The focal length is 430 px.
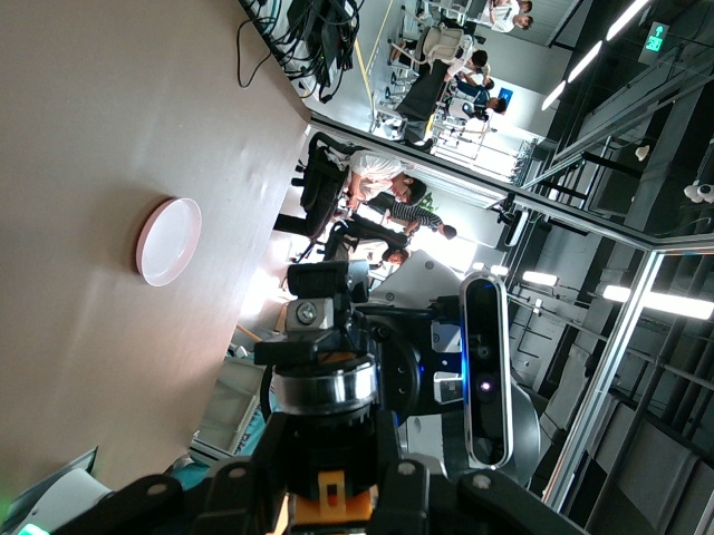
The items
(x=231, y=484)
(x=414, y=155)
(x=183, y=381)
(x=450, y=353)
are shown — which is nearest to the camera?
(x=231, y=484)

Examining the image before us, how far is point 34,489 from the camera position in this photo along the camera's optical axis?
74.1 cm

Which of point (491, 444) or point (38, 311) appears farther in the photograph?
point (38, 311)

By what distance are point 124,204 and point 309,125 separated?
80.9 centimetres

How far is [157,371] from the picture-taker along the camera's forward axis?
3.369ft

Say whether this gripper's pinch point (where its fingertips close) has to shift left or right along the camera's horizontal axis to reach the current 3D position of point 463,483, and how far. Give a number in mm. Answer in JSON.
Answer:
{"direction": "right", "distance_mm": 36}

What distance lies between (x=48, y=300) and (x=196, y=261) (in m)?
0.41

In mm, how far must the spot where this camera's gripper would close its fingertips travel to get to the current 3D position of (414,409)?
140

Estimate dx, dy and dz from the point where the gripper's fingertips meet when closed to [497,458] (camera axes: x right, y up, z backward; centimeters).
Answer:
(8.5, -3.9, -7.0)

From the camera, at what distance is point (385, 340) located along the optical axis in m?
0.27

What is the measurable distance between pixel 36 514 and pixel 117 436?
21.7 cm

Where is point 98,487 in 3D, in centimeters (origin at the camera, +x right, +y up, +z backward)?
(-49.3, -40.5, -80.7)

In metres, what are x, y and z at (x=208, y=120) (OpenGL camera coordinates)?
(-0.295, 0.294, -0.833)

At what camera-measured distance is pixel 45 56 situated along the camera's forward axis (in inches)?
18.68

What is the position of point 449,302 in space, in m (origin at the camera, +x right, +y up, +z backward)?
(0.054, -0.018, -0.265)

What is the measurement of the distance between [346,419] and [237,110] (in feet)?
3.04

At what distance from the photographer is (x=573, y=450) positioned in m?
1.29

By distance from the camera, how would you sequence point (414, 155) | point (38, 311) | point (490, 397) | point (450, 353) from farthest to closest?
point (414, 155) > point (38, 311) > point (450, 353) > point (490, 397)

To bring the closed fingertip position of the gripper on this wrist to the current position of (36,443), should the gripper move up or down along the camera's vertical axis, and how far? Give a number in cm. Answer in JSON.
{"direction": "down", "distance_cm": 21.6}

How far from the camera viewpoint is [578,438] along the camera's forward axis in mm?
1287

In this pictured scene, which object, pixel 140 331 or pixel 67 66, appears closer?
pixel 67 66

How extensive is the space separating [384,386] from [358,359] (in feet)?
0.46

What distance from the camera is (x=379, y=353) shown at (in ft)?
0.88

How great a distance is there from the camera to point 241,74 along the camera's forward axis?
2.908 feet

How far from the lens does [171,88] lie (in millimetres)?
693

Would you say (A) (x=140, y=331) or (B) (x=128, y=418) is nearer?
(A) (x=140, y=331)
